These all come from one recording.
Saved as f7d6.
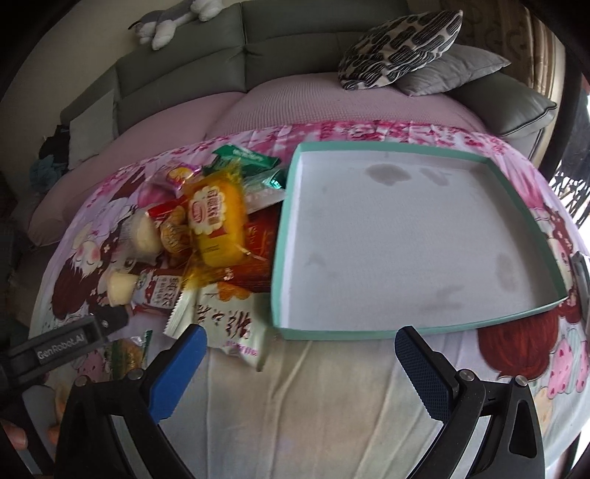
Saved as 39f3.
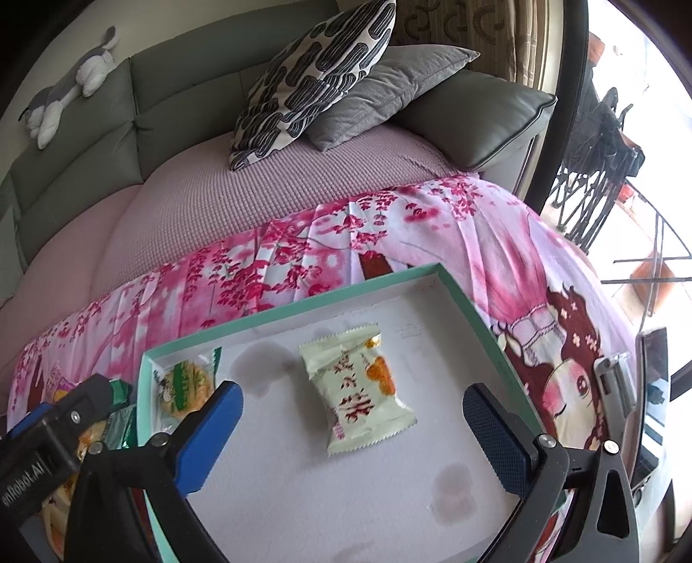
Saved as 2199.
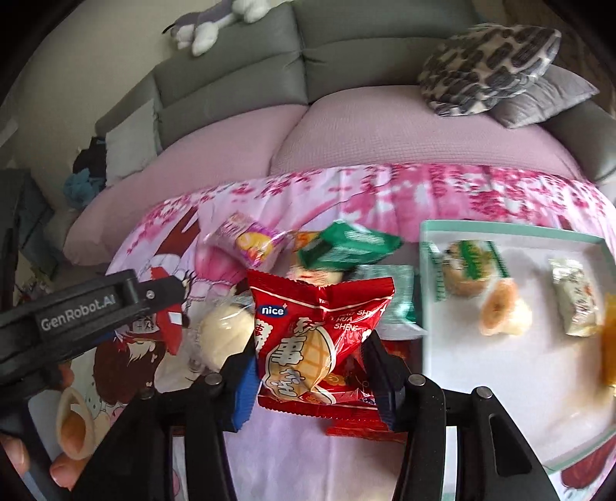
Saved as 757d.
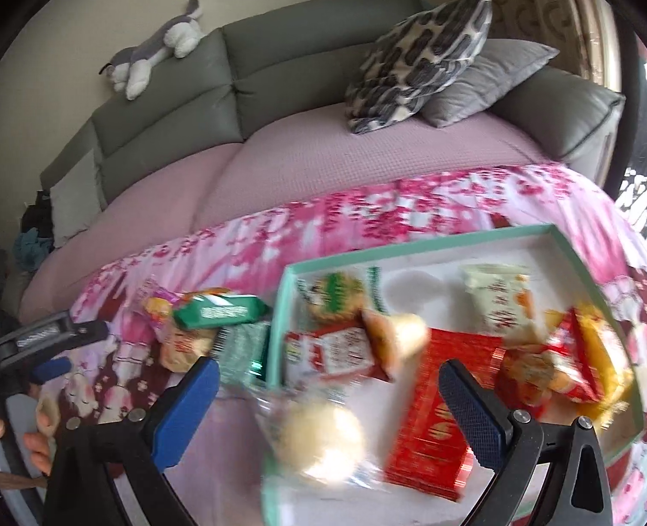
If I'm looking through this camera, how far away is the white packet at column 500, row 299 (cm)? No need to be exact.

18 cm

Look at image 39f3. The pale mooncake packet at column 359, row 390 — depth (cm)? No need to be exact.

18 cm

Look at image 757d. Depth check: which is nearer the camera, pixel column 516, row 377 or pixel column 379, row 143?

pixel column 516, row 377

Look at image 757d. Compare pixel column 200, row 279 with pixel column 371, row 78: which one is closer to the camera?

pixel column 200, row 279

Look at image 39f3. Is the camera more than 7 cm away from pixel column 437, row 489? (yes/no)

yes

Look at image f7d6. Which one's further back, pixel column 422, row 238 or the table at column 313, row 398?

pixel column 422, row 238

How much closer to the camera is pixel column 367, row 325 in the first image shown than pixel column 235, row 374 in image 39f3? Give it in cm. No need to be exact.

5 cm

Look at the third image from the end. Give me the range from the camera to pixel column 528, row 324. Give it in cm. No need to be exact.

22 cm

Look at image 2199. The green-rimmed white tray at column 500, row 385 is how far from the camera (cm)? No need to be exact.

13 cm

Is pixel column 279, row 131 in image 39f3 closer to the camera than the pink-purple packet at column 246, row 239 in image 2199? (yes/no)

no

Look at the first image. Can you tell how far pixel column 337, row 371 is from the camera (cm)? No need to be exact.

15 cm

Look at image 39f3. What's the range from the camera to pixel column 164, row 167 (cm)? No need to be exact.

55 cm

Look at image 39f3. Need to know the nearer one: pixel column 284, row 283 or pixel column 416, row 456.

pixel column 416, row 456

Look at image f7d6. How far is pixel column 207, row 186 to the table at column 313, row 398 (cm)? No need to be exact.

18 cm

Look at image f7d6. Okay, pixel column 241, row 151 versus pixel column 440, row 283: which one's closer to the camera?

pixel column 440, row 283

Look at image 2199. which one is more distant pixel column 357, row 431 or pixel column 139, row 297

pixel column 357, row 431

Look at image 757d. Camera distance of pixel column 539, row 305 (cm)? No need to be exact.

18 cm

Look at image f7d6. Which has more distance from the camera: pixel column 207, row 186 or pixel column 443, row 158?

pixel column 443, row 158

